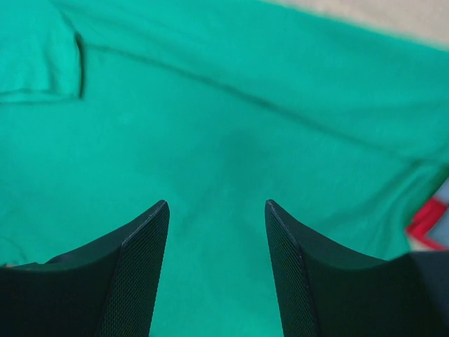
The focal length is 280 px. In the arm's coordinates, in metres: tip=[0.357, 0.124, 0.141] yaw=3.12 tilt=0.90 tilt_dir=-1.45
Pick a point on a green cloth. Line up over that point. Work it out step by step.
Green cloth: at (220, 107)
Where the gripper would land: (243, 191)
Gap right in the image ≈ -0.021 m
Gap up in the image ≈ 0.083 m
Image right, in the arm's axes = (cos(yaw), sin(yaw)) = (cos(3.12), sin(3.12)) = (-1.000, 0.022)
Image up, in the arm's axes = (-sin(yaw), cos(yaw)) = (-0.022, -1.000)
Move = gap right × image right + gap up × image up = -0.021 × (-1.000, 0.022) + 0.083 × (-0.022, -1.000) = (0.019, -0.083) m
Goal = tip + move = (0.357, 0.124) + (0.019, -0.083) = (0.376, 0.041) m
Length of the move = √(0.019² + (-0.083)²) = 0.085 m
Lined up before the move (within 0.02 m)? 0.085 ≥ 0.02, so no
